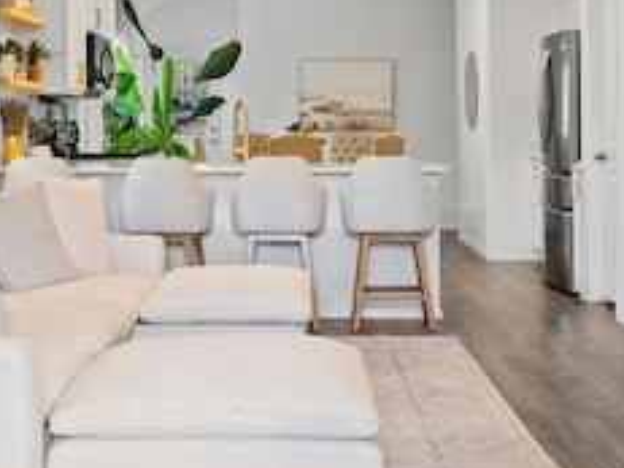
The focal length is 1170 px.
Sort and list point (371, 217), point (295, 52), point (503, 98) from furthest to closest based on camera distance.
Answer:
1. point (295, 52)
2. point (503, 98)
3. point (371, 217)

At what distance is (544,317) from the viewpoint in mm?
6650

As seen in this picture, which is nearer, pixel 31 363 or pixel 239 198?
pixel 31 363

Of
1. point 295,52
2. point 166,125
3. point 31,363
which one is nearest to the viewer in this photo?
point 31,363

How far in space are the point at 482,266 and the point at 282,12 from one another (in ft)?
11.9

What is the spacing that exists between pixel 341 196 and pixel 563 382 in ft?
6.21

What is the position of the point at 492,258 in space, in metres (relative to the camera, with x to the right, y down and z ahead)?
(1.41, 0.18, 9.29)

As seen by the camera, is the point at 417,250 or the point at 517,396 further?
the point at 417,250

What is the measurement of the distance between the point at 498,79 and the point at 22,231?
17.2ft

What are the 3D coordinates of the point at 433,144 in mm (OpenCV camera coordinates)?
(1182, -879, 11471)

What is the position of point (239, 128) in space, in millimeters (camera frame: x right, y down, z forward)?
(-688, -993, 10926)

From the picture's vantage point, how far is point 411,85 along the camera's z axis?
446 inches

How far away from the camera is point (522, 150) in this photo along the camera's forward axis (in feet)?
30.1

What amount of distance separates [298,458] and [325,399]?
0.17m

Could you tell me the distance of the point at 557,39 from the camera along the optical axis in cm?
747

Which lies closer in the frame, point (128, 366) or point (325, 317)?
point (128, 366)

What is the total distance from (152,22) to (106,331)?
26.5ft

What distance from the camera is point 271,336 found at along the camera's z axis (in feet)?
12.1

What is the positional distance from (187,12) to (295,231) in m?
5.98

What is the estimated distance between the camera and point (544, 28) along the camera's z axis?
9.01 metres

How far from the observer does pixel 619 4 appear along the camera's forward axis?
6402mm

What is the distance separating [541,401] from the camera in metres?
4.68

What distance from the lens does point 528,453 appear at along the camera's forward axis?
155 inches
